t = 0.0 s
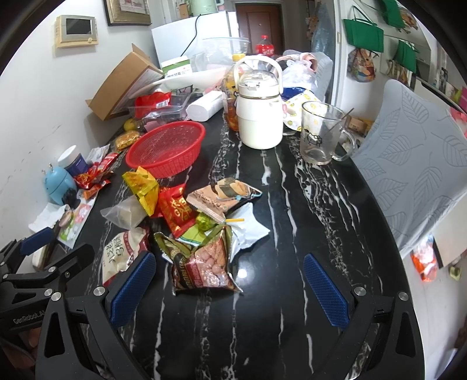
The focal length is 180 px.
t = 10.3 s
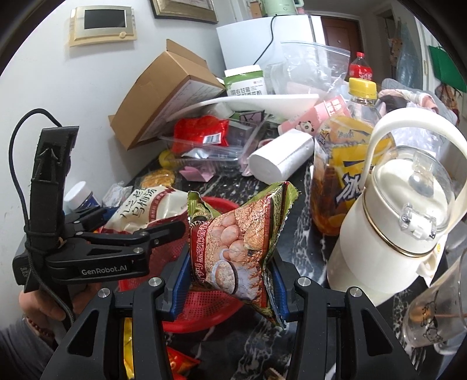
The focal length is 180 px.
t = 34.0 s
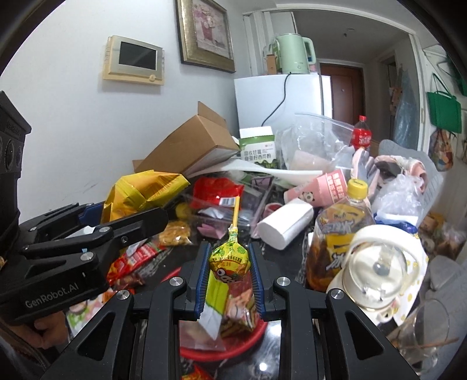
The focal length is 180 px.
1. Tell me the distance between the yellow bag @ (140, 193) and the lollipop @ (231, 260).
2.9 inches
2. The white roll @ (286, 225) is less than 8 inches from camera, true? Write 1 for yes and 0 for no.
0
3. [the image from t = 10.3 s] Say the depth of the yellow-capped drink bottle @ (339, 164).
5.7 inches
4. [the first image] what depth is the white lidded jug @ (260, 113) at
11.8 inches
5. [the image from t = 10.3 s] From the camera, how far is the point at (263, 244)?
3.2 inches
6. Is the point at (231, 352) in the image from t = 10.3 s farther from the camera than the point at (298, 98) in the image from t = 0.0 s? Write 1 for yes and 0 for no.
0
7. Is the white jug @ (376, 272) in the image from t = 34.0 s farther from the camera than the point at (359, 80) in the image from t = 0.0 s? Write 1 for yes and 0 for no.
0
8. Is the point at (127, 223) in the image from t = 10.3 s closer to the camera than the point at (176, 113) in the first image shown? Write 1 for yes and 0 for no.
1
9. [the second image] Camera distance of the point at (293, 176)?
13.0 inches
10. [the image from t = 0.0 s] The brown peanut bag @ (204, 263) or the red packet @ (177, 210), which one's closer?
the brown peanut bag
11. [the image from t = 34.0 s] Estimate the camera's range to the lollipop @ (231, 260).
4.1 inches
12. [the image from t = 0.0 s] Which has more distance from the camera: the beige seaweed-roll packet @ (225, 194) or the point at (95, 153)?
the point at (95, 153)
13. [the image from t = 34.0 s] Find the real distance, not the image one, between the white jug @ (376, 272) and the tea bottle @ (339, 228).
3.5 inches
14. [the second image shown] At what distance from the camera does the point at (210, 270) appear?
3.4 inches
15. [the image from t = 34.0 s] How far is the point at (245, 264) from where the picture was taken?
4.1 inches
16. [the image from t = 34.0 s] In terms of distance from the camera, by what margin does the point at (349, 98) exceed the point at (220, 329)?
89.3 inches
